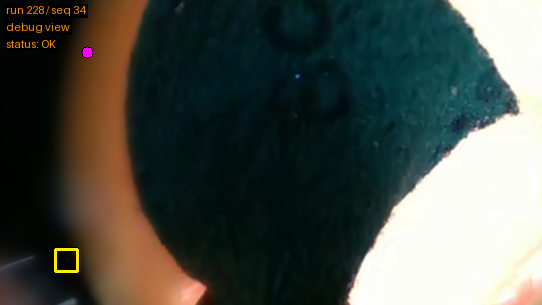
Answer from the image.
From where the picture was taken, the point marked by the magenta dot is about 10.7 cm away.
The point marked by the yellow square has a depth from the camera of 12.6 cm.
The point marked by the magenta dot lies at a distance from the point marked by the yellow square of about 5.9 cm.
